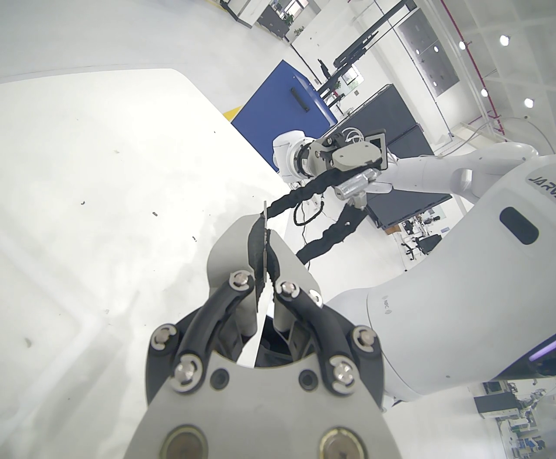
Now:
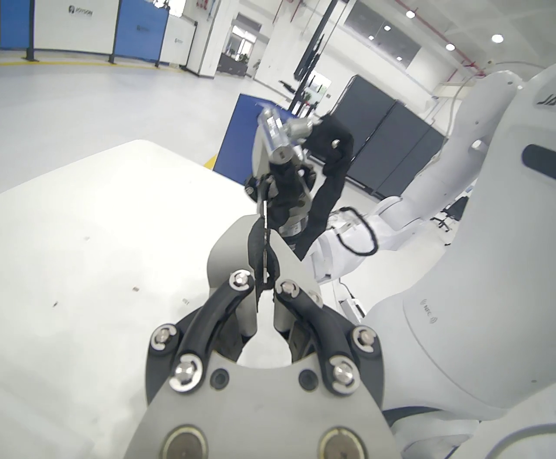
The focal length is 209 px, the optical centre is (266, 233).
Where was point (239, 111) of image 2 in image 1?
[275, 77]
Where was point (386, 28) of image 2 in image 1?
[435, 48]
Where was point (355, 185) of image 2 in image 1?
hidden
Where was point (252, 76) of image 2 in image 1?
[290, 41]
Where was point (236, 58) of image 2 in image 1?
[280, 15]
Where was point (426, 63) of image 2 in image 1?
[456, 98]
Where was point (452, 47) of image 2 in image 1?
[486, 93]
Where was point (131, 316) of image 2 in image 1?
[147, 236]
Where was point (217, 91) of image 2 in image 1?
[251, 43]
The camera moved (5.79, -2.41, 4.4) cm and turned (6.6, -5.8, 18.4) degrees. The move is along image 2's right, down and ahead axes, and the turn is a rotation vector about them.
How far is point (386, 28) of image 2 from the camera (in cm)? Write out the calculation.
Match in image 1: (435, 48)
Lens distortion: too large to triangulate
Estimated depth ≈ 440.2 cm
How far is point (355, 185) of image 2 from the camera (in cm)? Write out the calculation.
Match in image 1: hidden, so can't triangulate
Estimated depth ≈ 402.2 cm
